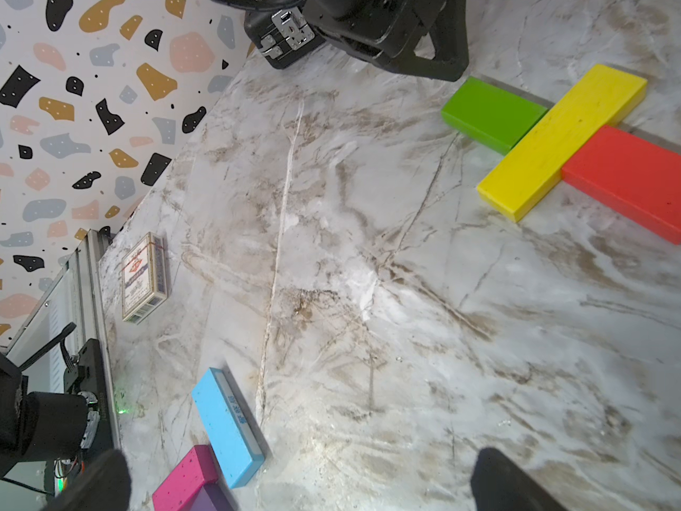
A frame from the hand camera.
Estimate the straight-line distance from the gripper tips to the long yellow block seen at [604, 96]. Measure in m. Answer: 0.235 m.
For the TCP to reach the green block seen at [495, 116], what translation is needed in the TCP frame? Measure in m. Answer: Right 0.121 m, up 0.066 m, forward 0.182 m.
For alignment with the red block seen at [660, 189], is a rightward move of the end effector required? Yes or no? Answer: Yes.
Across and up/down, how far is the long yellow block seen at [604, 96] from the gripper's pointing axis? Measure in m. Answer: Right 0.163 m, up 0.078 m.
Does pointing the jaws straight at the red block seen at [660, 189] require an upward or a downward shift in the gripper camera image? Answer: Up.
